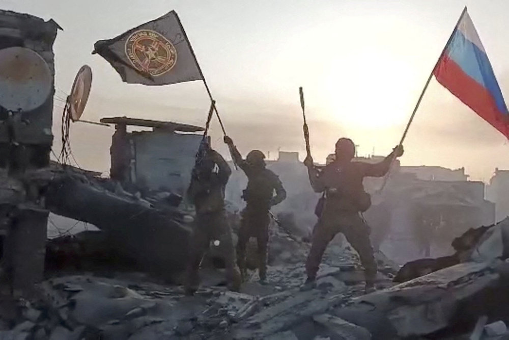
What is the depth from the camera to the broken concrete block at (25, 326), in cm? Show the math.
Edge pixels: (16, 331), (34, 322)
Real span across the line of sight ≈ 24.1 cm
Span in pixels = √((34 - 16)² + (331 - 322)²) = 20 px
Focal length ≈ 640 px
Depth = focal length × real span / span in pixels = 640 × 24.1 / 20 = 771.2 cm
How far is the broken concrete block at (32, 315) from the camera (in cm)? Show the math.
Edge pixels: (22, 314), (41, 314)
Real span across the line of sight ≈ 23.9 cm
Span in pixels = 41 - 22 = 19 px
Depth = focal length × real span / span in pixels = 640 × 23.9 / 19 = 805.1 cm
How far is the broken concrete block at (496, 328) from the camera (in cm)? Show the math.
Edge pixels: (484, 330), (508, 327)
Real span across the line of sight ≈ 24.8 cm
Span in pixels = √((508 - 484)² + (330 - 327)²) = 24 px
Depth = focal length × real span / span in pixels = 640 × 24.8 / 24 = 661.3 cm
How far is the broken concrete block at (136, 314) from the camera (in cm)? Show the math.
Edge pixels: (125, 316), (147, 310)
Real span across the line of sight ≈ 26.7 cm
Span in pixels = √((147 - 125)² + (316 - 310)²) = 23 px
Depth = focal length × real span / span in pixels = 640 × 26.7 / 23 = 743.0 cm
